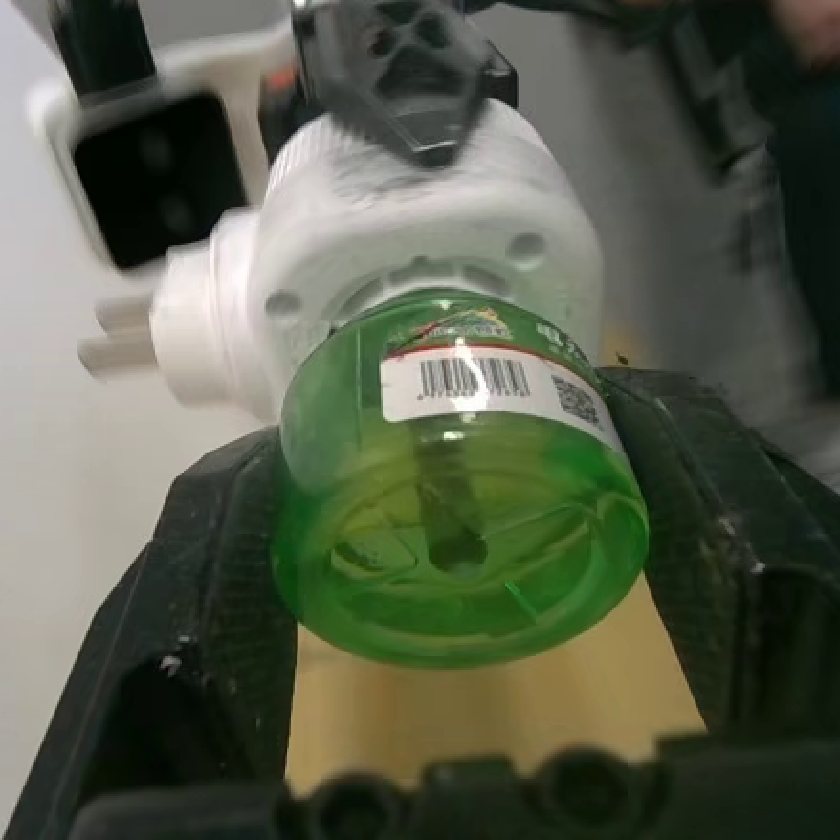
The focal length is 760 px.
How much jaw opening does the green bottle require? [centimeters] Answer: around 3.8 centimeters
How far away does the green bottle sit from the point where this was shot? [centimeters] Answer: around 8.0 centimeters
